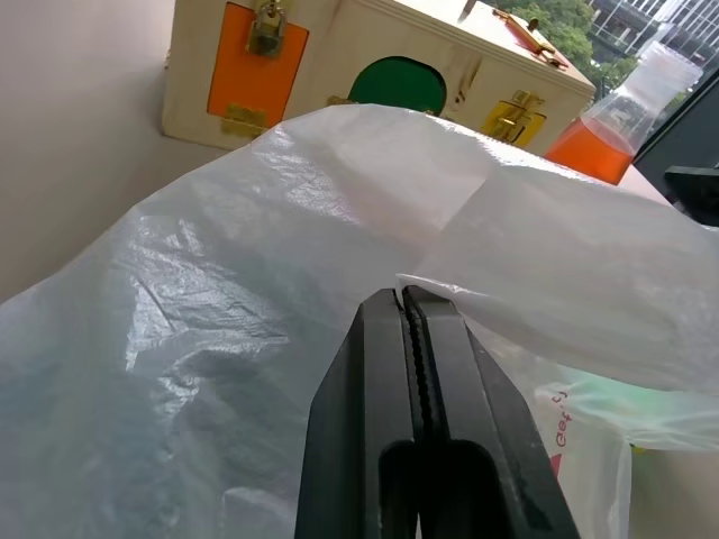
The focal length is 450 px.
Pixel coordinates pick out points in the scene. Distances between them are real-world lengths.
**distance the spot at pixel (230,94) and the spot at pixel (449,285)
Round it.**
The actual distance between the spot at pixel (230,94) and the spot at pixel (449,285) is close to 23 centimetres.

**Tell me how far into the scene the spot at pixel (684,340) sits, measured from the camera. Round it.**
The spot at pixel (684,340) is at a depth of 10 centimetres.

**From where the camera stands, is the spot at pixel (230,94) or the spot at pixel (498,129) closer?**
Of the spot at pixel (230,94) and the spot at pixel (498,129), the camera is closer to the spot at pixel (230,94).

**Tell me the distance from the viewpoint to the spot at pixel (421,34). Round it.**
The spot at pixel (421,34) appears at a camera distance of 27 centimetres.

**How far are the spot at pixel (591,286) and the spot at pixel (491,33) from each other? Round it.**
Taking depth into account, the spot at pixel (591,286) and the spot at pixel (491,33) are 26 centimetres apart.

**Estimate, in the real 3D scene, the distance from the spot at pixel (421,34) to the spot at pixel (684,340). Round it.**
distance from the spot at pixel (421,34) to the spot at pixel (684,340) is roughly 23 centimetres

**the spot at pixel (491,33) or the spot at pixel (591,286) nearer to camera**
Weighing the spot at pixel (491,33) against the spot at pixel (591,286) for camera distance, the nearer is the spot at pixel (591,286).

